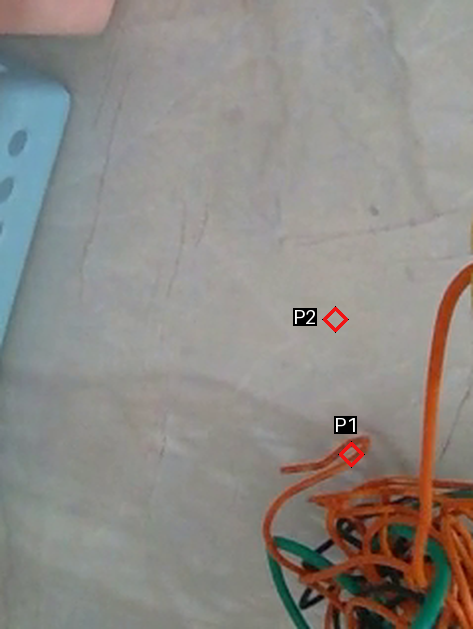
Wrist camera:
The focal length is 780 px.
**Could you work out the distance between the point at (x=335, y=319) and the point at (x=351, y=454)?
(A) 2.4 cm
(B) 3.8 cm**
B

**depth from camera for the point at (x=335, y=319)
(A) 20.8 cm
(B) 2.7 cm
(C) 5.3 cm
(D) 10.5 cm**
A

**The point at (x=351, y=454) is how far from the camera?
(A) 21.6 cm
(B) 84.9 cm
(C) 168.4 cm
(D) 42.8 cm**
A

